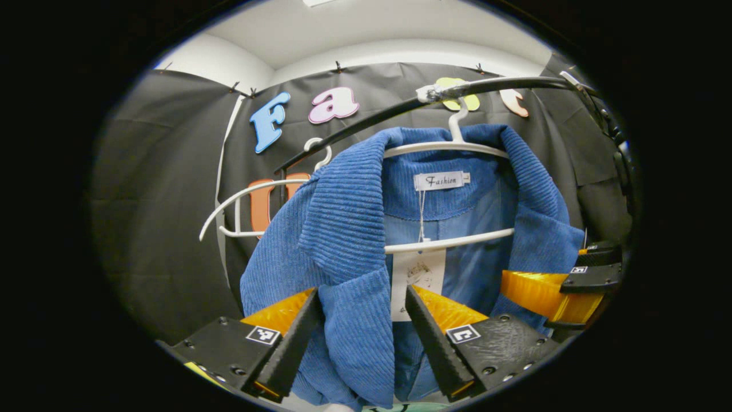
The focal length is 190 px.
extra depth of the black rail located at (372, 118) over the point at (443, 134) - 6 centimeters
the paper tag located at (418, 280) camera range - 14 centimeters
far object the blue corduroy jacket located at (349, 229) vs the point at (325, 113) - The point at (325, 113)
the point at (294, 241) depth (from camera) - 13 centimeters
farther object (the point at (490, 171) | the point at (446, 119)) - The point at (446, 119)
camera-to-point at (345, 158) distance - 11 centimeters
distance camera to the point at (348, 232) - 10 centimeters
